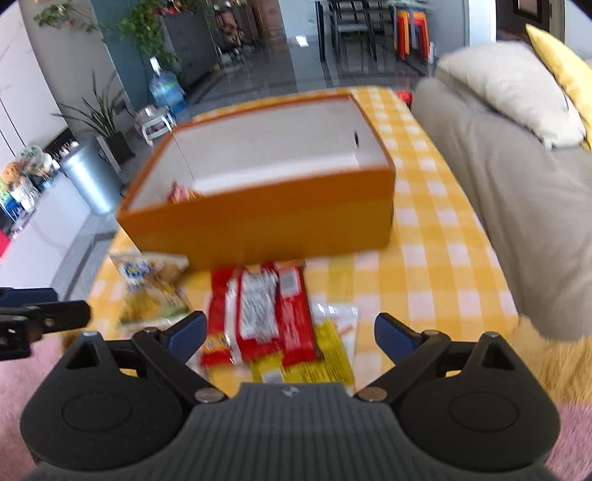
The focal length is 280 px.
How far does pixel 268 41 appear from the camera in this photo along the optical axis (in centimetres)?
405.0

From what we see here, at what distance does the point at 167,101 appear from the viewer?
6.574 feet

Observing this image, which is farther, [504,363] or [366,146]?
[366,146]

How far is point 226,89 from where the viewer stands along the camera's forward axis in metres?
2.31

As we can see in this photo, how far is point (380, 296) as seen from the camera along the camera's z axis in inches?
10.70

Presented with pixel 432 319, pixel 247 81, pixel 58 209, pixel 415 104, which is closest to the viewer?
pixel 432 319

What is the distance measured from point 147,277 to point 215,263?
85mm

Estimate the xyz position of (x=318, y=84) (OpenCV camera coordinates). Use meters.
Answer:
(0.205, -1.306, 1.918)

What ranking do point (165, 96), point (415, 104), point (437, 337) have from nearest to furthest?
point (437, 337) → point (415, 104) → point (165, 96)

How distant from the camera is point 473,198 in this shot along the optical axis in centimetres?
50.6

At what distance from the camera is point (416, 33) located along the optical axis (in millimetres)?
1802

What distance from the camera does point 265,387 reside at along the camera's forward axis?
0.191 feet

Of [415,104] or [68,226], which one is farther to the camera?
[68,226]

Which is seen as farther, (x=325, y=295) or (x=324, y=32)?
(x=324, y=32)

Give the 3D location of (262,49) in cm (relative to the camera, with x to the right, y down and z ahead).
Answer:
(-47.3, -317.9, 357.1)

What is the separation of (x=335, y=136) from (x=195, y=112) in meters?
2.07

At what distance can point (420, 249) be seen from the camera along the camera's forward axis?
297 mm

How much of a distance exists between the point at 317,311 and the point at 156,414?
23.3 centimetres

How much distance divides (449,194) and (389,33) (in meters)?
4.50

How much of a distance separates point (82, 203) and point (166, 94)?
1.29 metres

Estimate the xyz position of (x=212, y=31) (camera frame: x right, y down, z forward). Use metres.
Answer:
(-1.089, -2.968, 2.791)

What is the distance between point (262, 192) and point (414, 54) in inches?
117.30

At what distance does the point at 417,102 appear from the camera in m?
0.78
